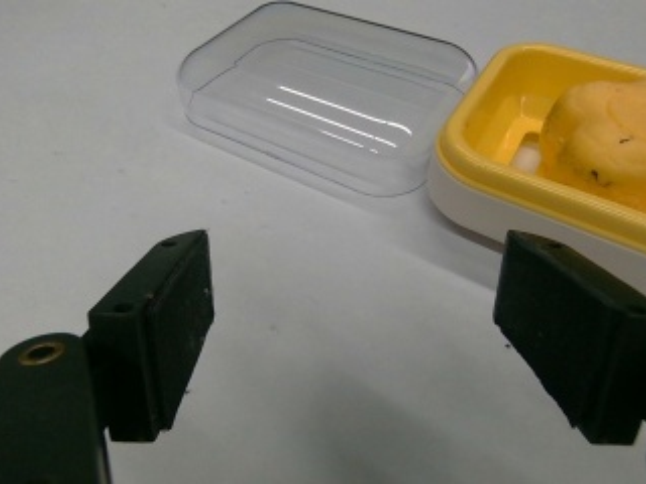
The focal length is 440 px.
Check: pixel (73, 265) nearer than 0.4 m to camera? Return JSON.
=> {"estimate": true}
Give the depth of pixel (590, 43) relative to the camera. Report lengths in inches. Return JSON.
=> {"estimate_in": 10.1}
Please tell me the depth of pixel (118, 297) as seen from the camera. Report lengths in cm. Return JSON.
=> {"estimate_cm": 6.9}
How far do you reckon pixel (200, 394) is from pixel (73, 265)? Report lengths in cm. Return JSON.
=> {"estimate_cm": 7.4}
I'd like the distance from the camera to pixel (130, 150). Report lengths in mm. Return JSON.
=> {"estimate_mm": 203}
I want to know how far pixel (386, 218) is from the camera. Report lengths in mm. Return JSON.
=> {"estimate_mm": 175}
